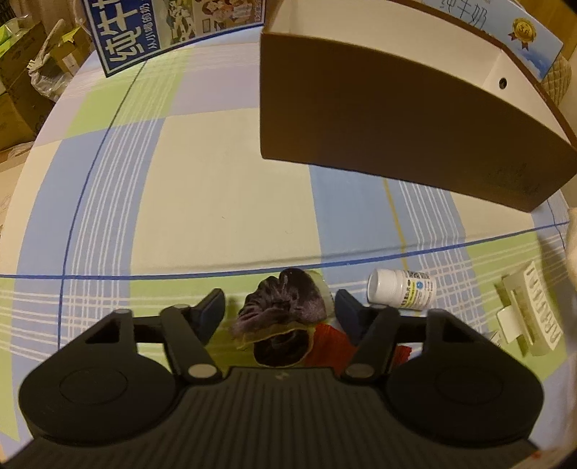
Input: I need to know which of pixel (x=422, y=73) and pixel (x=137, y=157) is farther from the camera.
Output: pixel (x=137, y=157)
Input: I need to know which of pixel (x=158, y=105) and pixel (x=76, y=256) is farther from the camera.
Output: pixel (x=158, y=105)
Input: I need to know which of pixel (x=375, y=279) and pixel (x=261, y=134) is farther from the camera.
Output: pixel (x=261, y=134)
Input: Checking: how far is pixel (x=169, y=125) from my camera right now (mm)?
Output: 248
